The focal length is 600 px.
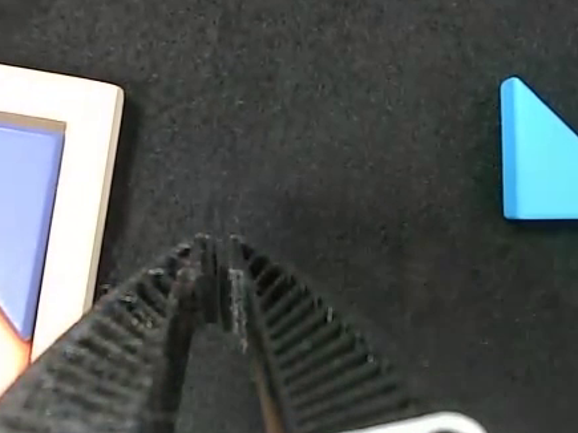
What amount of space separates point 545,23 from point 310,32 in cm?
6.0

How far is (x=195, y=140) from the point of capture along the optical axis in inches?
5.79

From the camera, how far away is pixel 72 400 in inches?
3.41

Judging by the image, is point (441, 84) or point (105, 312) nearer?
point (105, 312)

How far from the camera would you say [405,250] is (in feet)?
0.503

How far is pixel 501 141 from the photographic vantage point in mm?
154

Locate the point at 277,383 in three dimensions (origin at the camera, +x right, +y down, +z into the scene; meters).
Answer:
(-0.002, 0.025, 0.093)

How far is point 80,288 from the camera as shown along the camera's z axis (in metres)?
0.139

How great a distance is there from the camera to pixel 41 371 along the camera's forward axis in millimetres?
91

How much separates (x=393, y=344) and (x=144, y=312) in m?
0.072

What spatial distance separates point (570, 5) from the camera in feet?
0.506

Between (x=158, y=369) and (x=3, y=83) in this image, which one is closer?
(x=158, y=369)

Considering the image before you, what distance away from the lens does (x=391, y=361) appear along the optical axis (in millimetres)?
96

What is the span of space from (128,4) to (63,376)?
9.3cm

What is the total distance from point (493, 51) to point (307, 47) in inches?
1.86

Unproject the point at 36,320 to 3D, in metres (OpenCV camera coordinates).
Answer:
(-0.058, 0.024, 0.138)

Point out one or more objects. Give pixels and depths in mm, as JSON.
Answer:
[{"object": "light blue triangle", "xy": [556, 165], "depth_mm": 147}]
